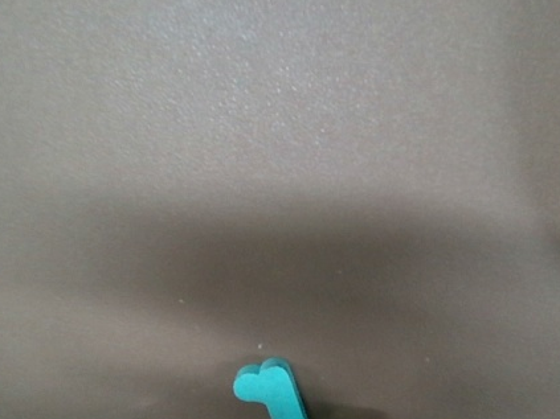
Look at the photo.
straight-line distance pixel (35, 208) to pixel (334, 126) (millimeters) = 87
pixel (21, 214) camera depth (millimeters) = 148
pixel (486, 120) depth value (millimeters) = 141
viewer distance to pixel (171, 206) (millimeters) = 146
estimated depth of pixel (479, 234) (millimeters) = 144
